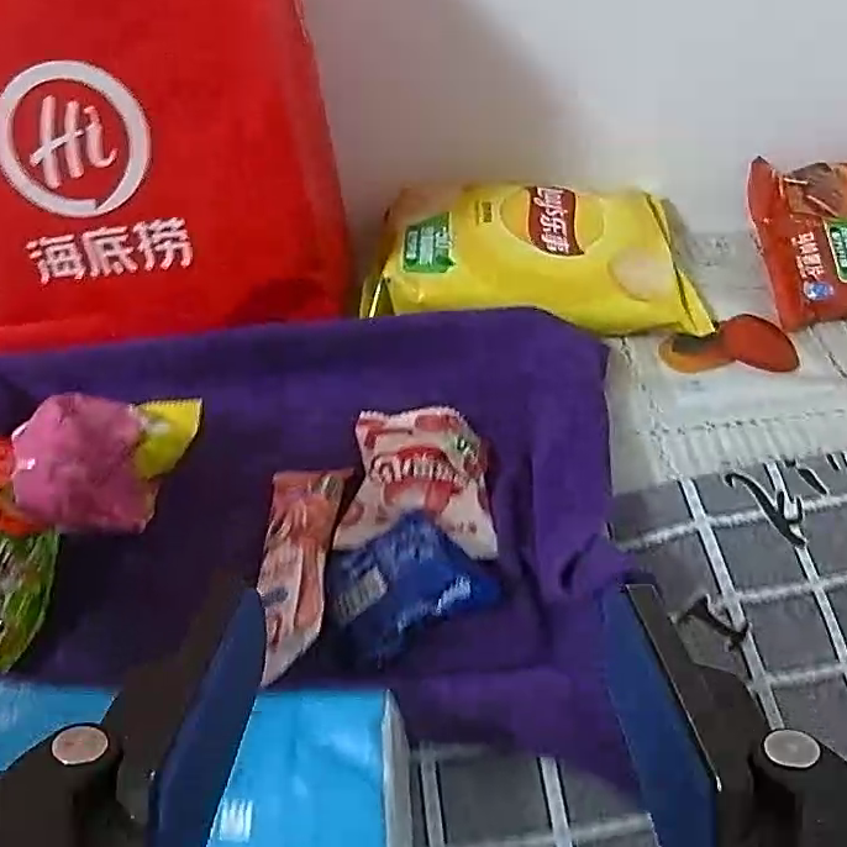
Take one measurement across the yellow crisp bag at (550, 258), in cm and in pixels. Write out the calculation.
Real size ≈ 16.4 cm
Edges: (388, 247), (678, 267)
Size in pixels = √((678 - 388)² + (267 - 247)²) = 291 px
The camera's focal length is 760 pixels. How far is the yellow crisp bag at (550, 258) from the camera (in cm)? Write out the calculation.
Depth = focal length · real size / size in pixels = 760 · 16.4 / 291 = 42.8 cm
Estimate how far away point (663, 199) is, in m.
0.49
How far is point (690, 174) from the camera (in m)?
0.47
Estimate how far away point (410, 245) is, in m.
0.41
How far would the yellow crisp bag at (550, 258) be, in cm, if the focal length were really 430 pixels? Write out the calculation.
Depth = focal length · real size / size in pixels = 430 · 16.4 / 291 = 24.2 cm
